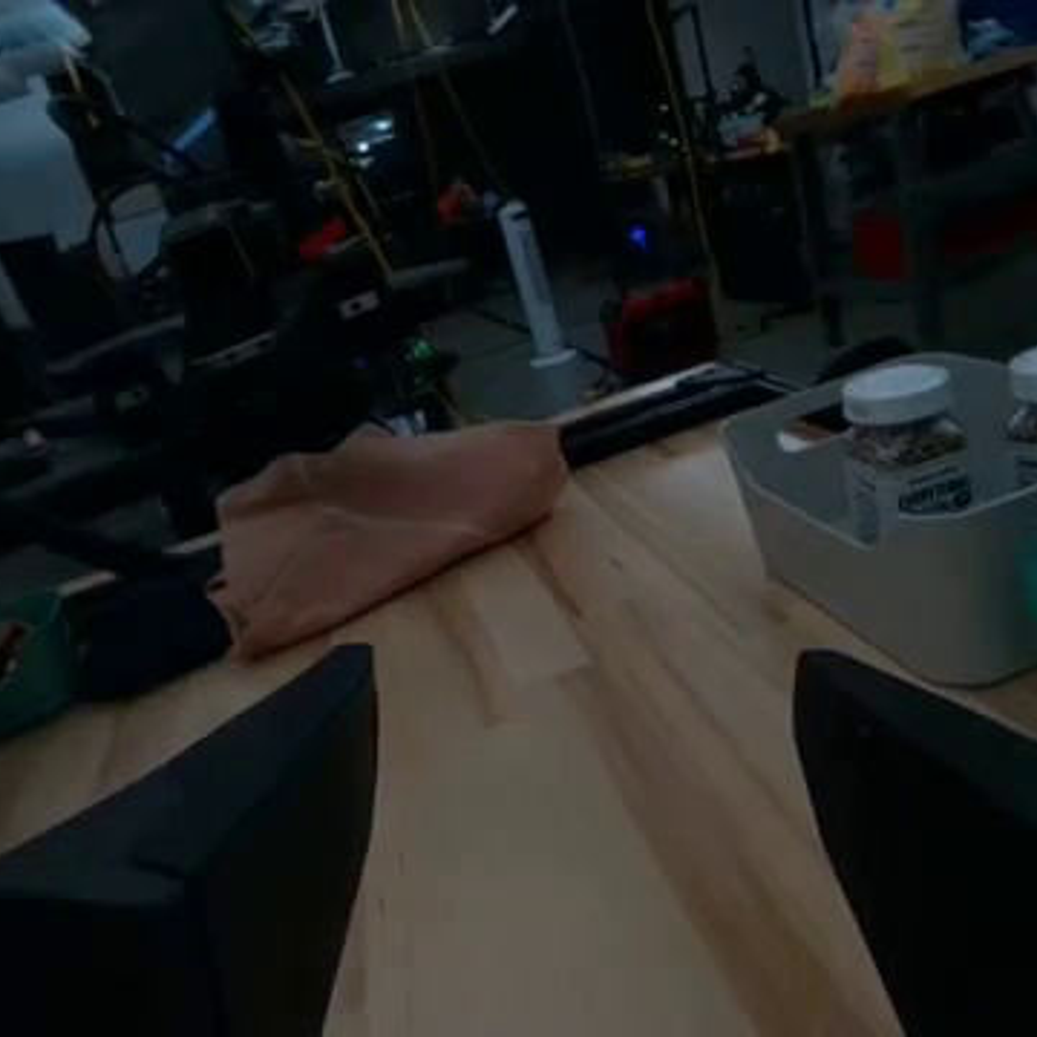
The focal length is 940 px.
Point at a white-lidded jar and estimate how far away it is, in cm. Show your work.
Location: (905, 442)
Endpoints: (846, 458), (967, 444)
Size in the image = sqrt((967 - 846)^2 + (458 - 444)^2) = 122 px
Real size ≈ 5.0 cm
Distance = focal length * real size / size in the image = 940 * 5.0 / 122 = 38.5 cm
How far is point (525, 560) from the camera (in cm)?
62.1
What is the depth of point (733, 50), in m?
3.509
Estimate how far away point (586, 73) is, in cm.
350.8
